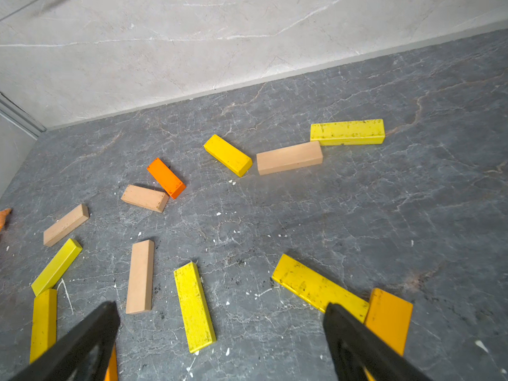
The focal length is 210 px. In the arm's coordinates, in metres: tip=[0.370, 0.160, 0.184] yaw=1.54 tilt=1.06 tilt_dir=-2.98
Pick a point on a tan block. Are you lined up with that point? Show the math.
Tan block: pixel (138, 196)
Spot straight below the gripper: (274, 327)
Error right in the image ~ -0.210 m
Error up in the image ~ 0.181 m
Image right, in the arm's axes = (cos(yaw), sin(yaw)) = (cos(1.54), sin(1.54)) = (0.031, 1.000)
Image up, in the arm's axes = (-sin(yaw), cos(yaw)) = (-1.000, 0.031)
Move = error right * image right + error up * image up = -0.210 * (0.031, 1.000) + 0.181 * (-1.000, 0.031) = (-0.188, -0.204) m
Target = tip + move = (0.370, 0.160) + (-0.188, -0.204) = (0.182, -0.044) m
Length of the move = sqrt((-0.188)**2 + (-0.204)**2) = 0.277 m
Lined up (within 0.02 m)? 0.277 >= 0.02, so no
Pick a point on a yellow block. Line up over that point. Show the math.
Yellow block: pixel (193, 304)
Spot straight below the gripper: (274, 327)
Error right in the image ~ -0.092 m
Error up in the image ~ 0.021 m
Image right, in the arm's axes = (cos(yaw), sin(yaw)) = (cos(1.54), sin(1.54)) = (0.031, 1.000)
Image up, in the arm's axes = (-sin(yaw), cos(yaw)) = (-1.000, 0.031)
Move = error right * image right + error up * image up = -0.092 * (0.031, 1.000) + 0.021 * (-1.000, 0.031) = (-0.024, -0.091) m
Target = tip + move = (0.370, 0.160) + (-0.024, -0.091) = (0.346, 0.069) m
Length of the move = sqrt((-0.024)**2 + (-0.091)**2) = 0.094 m
Lined up before the move (within 0.02 m)? 0.094 >= 0.02, so no
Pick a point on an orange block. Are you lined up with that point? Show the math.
Orange block: pixel (159, 171)
Spot straight below the gripper: (274, 327)
Error right in the image ~ -0.174 m
Error up in the image ~ 0.223 m
Image right, in the arm's axes = (cos(yaw), sin(yaw)) = (cos(1.54), sin(1.54)) = (0.031, 1.000)
Image up, in the arm's axes = (-sin(yaw), cos(yaw)) = (-1.000, 0.031)
Move = error right * image right + error up * image up = -0.174 * (0.031, 1.000) + 0.223 * (-1.000, 0.031) = (-0.228, -0.167) m
Target = tip + move = (0.370, 0.160) + (-0.228, -0.167) = (0.142, -0.007) m
Length of the move = sqrt((-0.228)**2 + (-0.167)**2) = 0.283 m
Lined up (within 0.02 m)? 0.283 >= 0.02, so no
